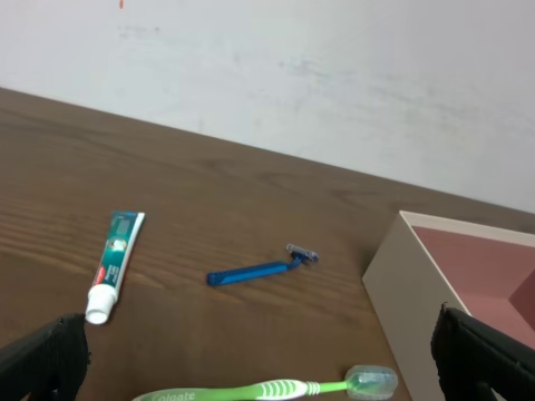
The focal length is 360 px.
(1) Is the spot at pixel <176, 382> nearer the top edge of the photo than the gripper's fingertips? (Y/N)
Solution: N.
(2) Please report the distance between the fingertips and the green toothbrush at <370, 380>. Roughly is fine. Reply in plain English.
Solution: Right now, the green toothbrush at <370, 380> is 22 centimeters from the gripper tips.
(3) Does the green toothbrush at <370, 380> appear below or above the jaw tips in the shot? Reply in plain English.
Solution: The green toothbrush at <370, 380> appears below the jaw tips in the shot.
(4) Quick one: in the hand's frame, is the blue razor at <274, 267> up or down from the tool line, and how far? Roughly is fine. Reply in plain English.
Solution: The up/down offset of the blue razor at <274, 267> from the tool axis, in the tool frame, is 15 centimeters down.
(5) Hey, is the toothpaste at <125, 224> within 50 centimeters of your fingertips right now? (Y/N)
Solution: Y
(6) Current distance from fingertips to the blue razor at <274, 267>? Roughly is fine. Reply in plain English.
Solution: Measured at the fingertips, my distance to the blue razor at <274, 267> is 27 centimeters.
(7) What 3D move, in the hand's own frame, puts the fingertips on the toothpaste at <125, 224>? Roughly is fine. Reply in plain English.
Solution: Measured from the fingertips in the end effector's frame, the toothpaste at <125, 224> lies 12 centimeters left, 10 centimeters down and 23 centimeters forward.
